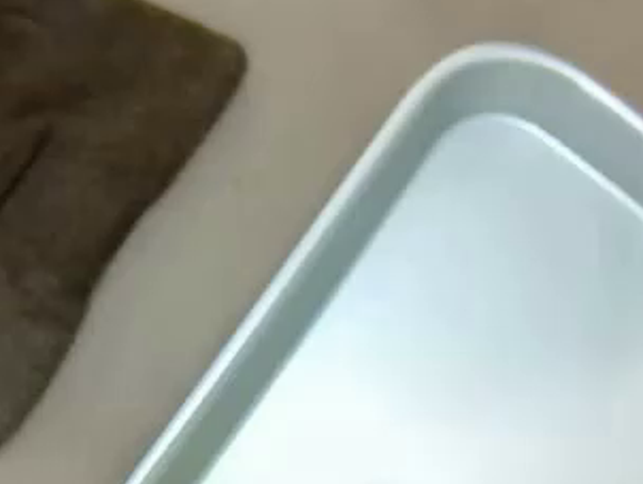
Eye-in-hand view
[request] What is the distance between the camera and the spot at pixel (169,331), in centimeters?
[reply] 24.6 cm.
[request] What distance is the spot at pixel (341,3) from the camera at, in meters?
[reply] 0.294 m.
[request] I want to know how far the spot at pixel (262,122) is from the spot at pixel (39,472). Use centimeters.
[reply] 14.2 cm.
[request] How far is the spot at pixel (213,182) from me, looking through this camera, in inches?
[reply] 10.4 in.
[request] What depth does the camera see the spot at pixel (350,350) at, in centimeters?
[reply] 25.3 cm.
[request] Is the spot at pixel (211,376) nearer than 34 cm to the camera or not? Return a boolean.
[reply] True
